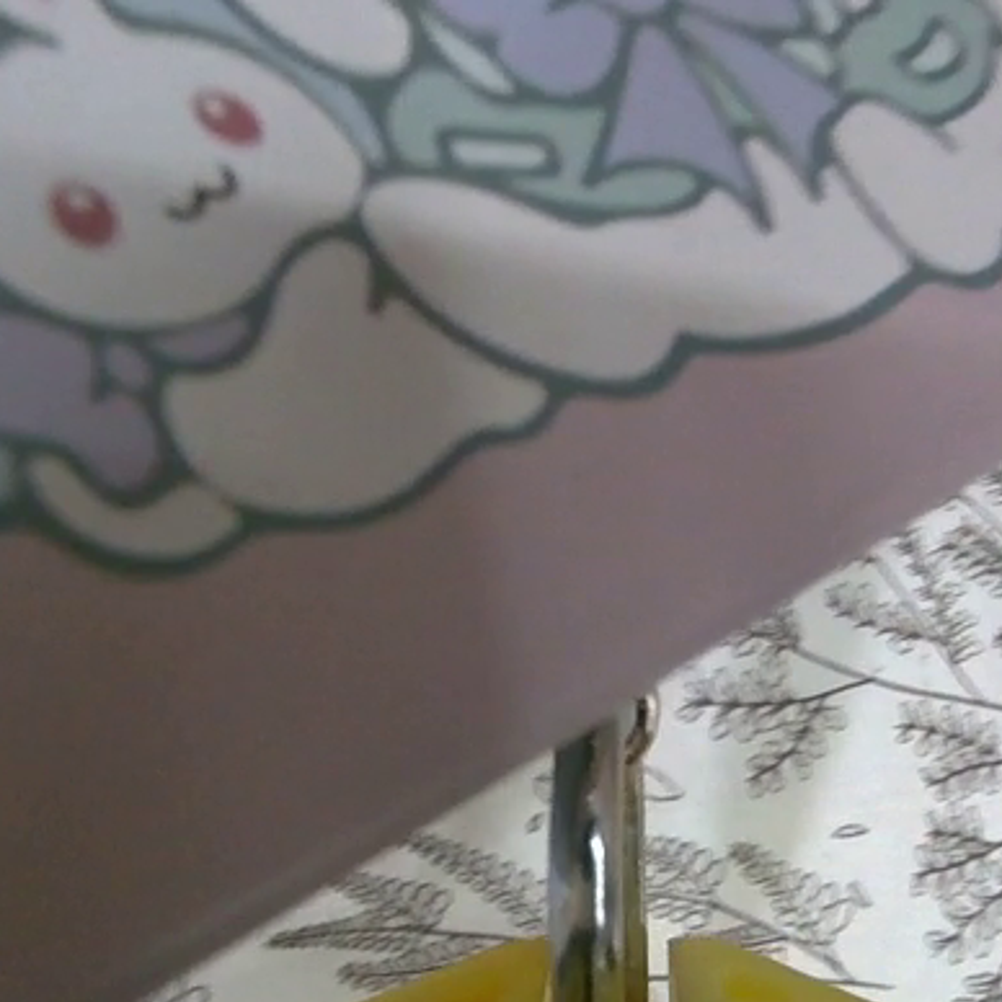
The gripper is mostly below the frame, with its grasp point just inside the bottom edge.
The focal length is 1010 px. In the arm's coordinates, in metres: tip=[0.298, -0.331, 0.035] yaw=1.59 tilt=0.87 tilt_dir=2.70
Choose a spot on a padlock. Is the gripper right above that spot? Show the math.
Padlock: pixel (592, 866)
Spot straight below the gripper: (539, 983)
Offset right in the image ~ -0.011 m (measured parallel to the ground, though from here the point appears right of the landing spot)
Offset up in the image ~ 0.009 m
Image right, in the arm's axes = (cos(yaw), sin(yaw)) = (cos(1.59), sin(1.59)) = (-0.019, 1.000)
Image up, in the arm's axes = (-sin(yaw), cos(yaw)) = (-1.000, -0.019)
Move = offset right * image right + offset up * image up = -0.011 * (-0.019, 1.000) + 0.009 * (-1.000, -0.019) = (-0.009, -0.011) m
New position = tip + move = (0.298, -0.331) + (-0.009, -0.011) = (0.289, -0.342) m
Length of the move = sqrt((-0.009)**2 + (-0.011)**2) = 0.014 m
Lined up (within 0.02 m)? 0.014 < 0.02, so yes
